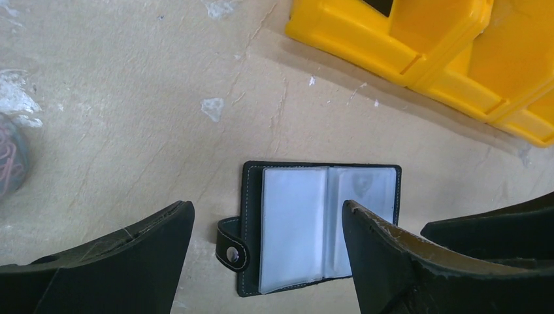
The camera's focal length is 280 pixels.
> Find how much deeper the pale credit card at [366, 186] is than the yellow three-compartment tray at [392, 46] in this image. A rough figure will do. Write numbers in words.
four centimetres
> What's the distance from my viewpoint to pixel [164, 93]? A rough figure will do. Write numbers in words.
eighteen centimetres
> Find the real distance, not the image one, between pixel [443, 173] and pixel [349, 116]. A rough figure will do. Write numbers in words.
fourteen centimetres
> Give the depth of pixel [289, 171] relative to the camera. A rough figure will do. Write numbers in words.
twenty-two centimetres
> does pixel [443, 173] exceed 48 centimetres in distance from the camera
nope
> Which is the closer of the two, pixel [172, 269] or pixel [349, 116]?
pixel [172, 269]
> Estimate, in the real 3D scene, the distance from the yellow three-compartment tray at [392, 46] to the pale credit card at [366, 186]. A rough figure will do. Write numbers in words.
twelve centimetres
